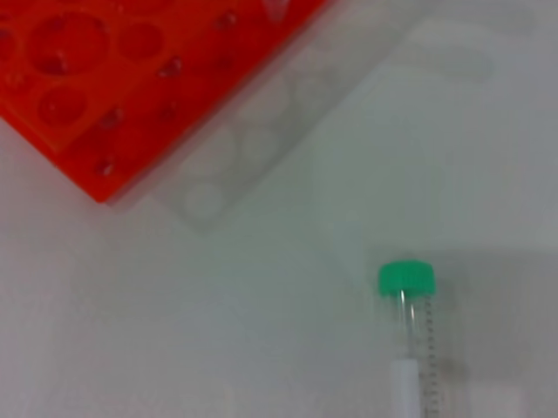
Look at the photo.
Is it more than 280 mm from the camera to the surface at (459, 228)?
No
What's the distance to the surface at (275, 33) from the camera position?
Roughly 215 mm
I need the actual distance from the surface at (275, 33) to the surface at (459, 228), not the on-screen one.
Roughly 107 mm
